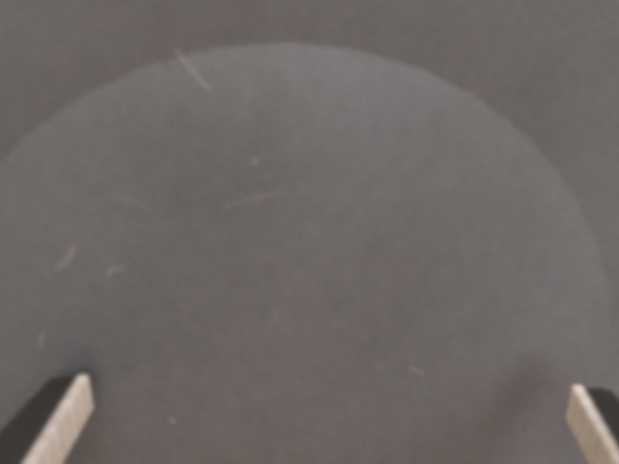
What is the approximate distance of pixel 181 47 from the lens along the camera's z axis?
8.3cm

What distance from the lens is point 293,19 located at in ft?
0.270

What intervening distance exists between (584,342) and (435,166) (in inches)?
1.69

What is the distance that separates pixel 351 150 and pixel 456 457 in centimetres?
6.0

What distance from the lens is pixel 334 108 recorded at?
0.088m

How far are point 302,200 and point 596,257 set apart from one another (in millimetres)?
50

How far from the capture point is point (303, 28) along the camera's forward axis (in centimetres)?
8.3

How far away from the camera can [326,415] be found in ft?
0.345

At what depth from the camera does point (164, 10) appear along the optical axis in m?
0.079

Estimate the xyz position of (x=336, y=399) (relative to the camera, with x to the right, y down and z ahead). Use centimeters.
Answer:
(0.5, 2.8, 10.4)

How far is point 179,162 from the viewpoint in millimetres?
89

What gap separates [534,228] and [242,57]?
0.053 meters

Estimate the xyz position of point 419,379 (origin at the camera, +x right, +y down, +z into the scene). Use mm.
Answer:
(19, 25, 105)

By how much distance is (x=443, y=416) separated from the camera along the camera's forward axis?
0.353 ft

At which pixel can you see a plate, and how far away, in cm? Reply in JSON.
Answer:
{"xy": [327, 195], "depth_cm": 9.2}
